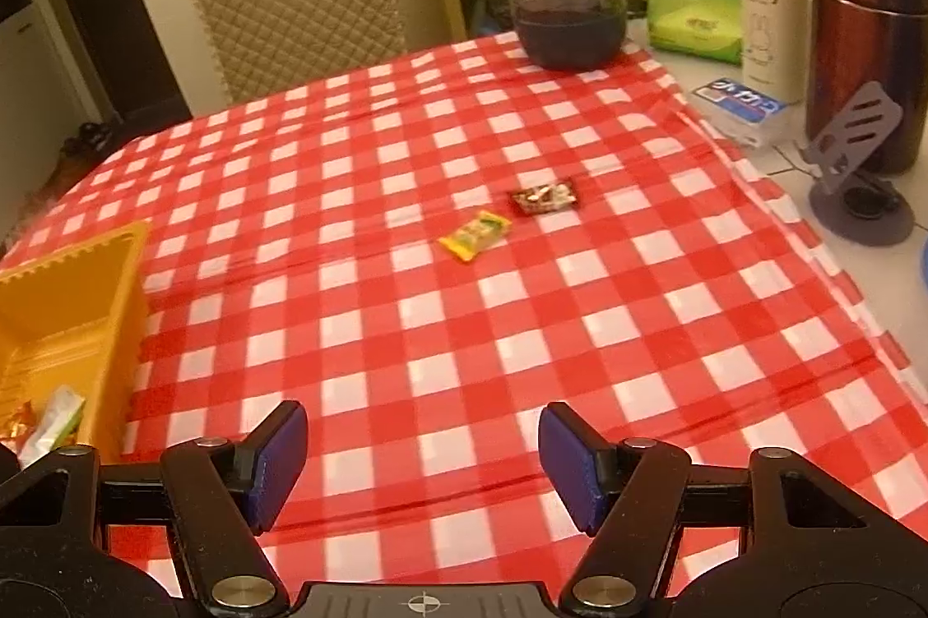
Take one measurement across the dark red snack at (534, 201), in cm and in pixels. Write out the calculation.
Physical size: about 4.8 cm
Edges: (513, 206), (575, 193)
Size in pixels = sqrt((575 - 513)^2 + (206 - 193)^2) = 63 px
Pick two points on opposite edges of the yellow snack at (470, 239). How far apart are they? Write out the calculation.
Physical size: about 4.9 cm
Edges: (450, 253), (504, 217)
Size in pixels = sqrt((504 - 450)^2 + (253 - 217)^2) = 65 px
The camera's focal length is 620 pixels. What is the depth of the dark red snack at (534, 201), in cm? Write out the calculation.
Distance from the camera = focal length * physical size / size in pixels = 620 * 4.8 / 63 = 47.2 cm
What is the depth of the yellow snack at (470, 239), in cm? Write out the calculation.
Distance from the camera = focal length * physical size / size in pixels = 620 * 4.9 / 65 = 46.7 cm
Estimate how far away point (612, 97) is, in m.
0.568
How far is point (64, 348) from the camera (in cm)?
46.5
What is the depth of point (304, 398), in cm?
37.3
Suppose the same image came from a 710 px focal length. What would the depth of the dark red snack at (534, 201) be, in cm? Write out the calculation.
Distance from the camera = focal length * physical size / size in pixels = 710 * 4.8 / 63 = 54.1 cm
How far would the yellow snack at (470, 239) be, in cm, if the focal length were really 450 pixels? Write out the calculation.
Distance from the camera = focal length * physical size / size in pixels = 450 * 4.9 / 65 = 33.9 cm
